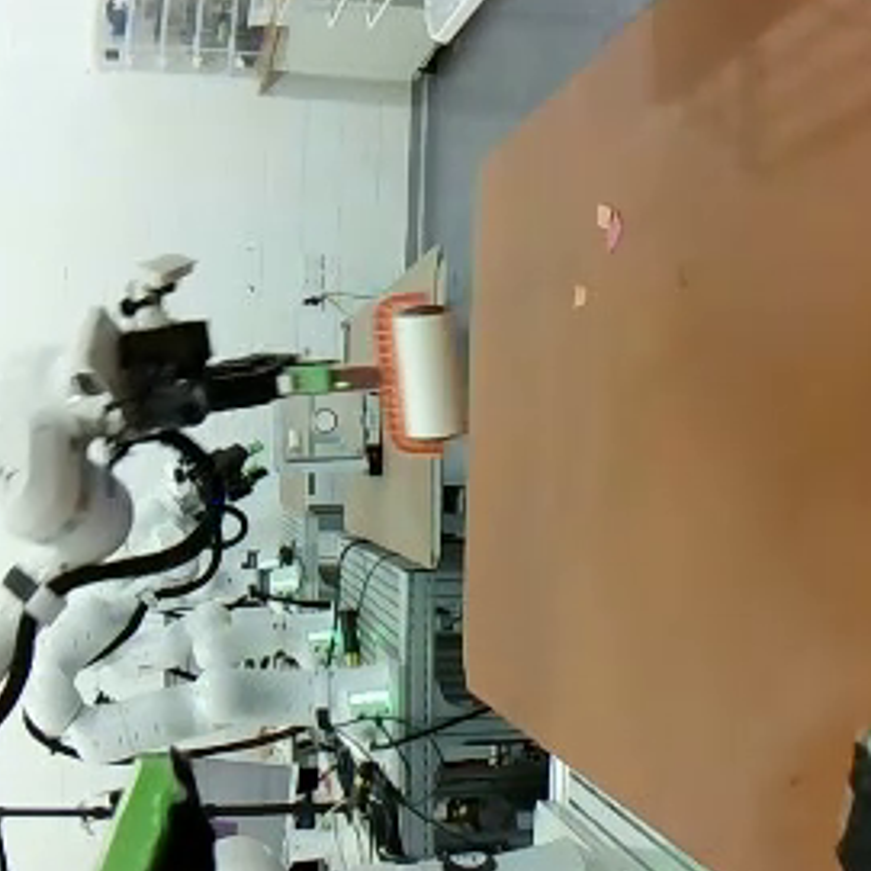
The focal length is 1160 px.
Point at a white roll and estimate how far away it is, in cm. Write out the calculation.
Pixel: (429, 364)
Endpoints: (421, 306), (437, 437)
Size in the image = √((437 − 421)² + (437 − 306)²) = 132 px
Actual size ≈ 10.7 cm
Distance = focal length × actual size / size in the image = 1160 × 10.7 / 132 = 94.0 cm
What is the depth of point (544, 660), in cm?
114.4
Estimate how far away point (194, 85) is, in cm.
326.2
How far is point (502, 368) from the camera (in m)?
1.364
